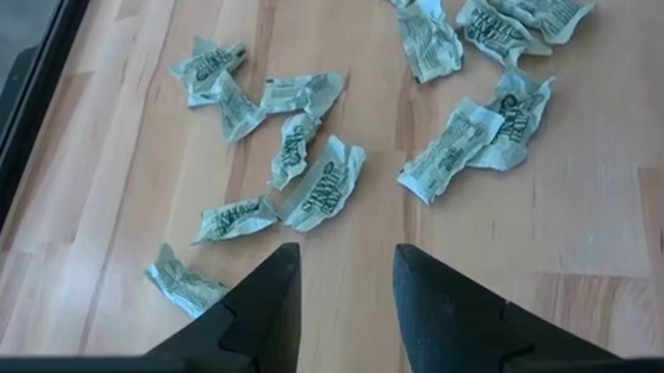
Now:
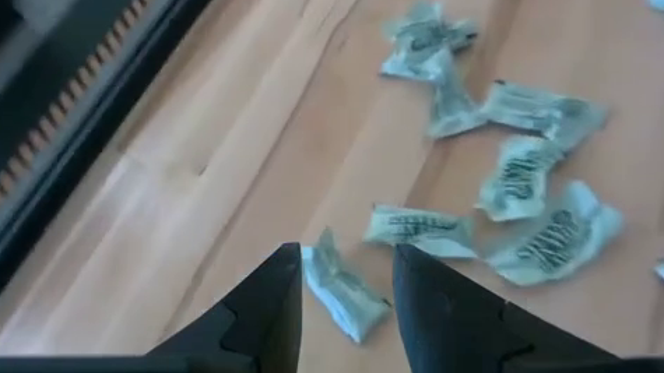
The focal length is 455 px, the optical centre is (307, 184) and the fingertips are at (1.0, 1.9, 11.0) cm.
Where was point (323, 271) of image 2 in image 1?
[170, 280]
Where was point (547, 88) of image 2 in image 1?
[302, 73]
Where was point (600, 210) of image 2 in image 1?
[350, 151]
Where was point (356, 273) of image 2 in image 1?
[197, 271]
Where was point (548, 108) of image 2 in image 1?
[302, 88]
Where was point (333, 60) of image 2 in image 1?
[153, 107]
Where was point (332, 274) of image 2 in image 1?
[177, 280]
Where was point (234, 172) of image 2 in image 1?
[97, 228]
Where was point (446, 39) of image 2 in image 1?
[223, 63]
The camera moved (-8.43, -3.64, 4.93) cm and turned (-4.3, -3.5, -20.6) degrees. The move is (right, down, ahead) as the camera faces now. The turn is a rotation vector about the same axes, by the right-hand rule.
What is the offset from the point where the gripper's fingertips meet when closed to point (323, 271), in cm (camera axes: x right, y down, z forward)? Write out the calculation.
Same point in image 1: (170, 280)
Lens distortion: small
Corrected for the turn = (170, 280) rotated by (4.3, 3.5, 20.6) degrees = (182, 196)
Disparity in x = 182 - 323 = -141 px
Pixels from centre = 182 - 307 = -125 px
Depth = (focal length · move right - pixels from centre · move ahead) / disparity = (455 · (-8.43) - (-125) · 4.93) / (-141) = (-3835.65 - (-616.25)) / (-141) = -3219.4 / (-141) = 22.8 cm
Right of the camera = (x - centre x) · depth / focal length = (323 - 307) · 22.8 / 455 = 0.8 cm
Down from the camera = (y - centre y) · depth / focal length = (271 - 184) · 22.8 / 455 = 4.4 cm
From the fingertips = (right, down, depth) - fingertips = (0.8, 4.4, 22.8) - (1.0, 1.9, 11.0) = (-0.2, 2.5, 11.8) cm
If I closed now, would that point be between the fingertips? no
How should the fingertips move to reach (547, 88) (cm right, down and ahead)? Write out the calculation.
Same point in image 1: (302, 73)
Lens distortion: small
Corrected for the turn = (302, 73) rotated by (4.3, 3.5, 20.6) degrees = (376, 47)
Disparity in x = 376 - 547 = -171 px
Pixels from centre = 376 - 307 = 69 px
Depth = (focal length · move right - pixels from centre · move ahead) / disparity = (455 · (-8.43) - 69 · 4.93) / (-171) = (-3835.65 - 340.17) / (-171) = -4175.82 / (-171) = 24.4 cm
Right of the camera = (x - centre x) · depth / focal length = (547 - 307) · 24.4 / 455 = 12.9 cm
Down from the camera = (y - centre y) · depth / focal length = (88 - 184) · 24.4 / 455 = -5.1 cm
From the fingertips = (right, down, depth) - fingertips = (12.9, -5.1, 24.4) - (1.0, 1.9, 11.0) = (11.9, -7.0, 13.4) cm
If I closed now, would that point be between the fingertips? no
